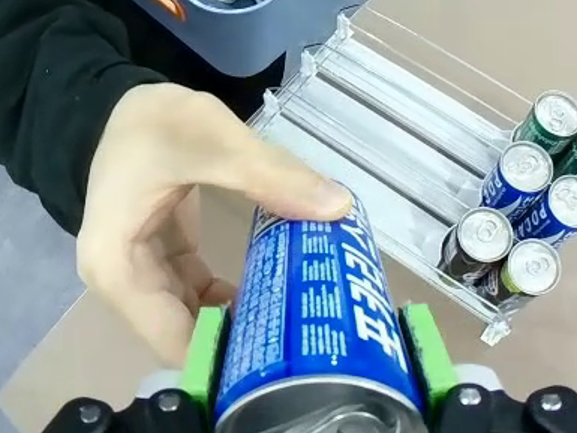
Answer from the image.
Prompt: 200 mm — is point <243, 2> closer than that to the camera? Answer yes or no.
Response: No.

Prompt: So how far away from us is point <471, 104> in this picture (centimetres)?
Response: Approximately 64.1 cm.

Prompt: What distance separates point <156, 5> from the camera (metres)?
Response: Approximately 0.391 m.

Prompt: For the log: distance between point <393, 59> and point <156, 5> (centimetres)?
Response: Approximately 37.3 cm.

